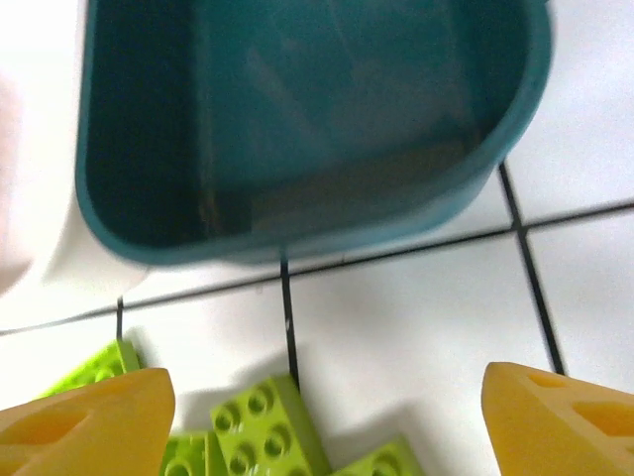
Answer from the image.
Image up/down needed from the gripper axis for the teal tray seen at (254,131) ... Up.
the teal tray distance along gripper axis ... 137 millimeters.
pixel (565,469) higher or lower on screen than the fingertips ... Lower.
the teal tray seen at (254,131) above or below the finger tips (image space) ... Above.
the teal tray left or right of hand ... Left.
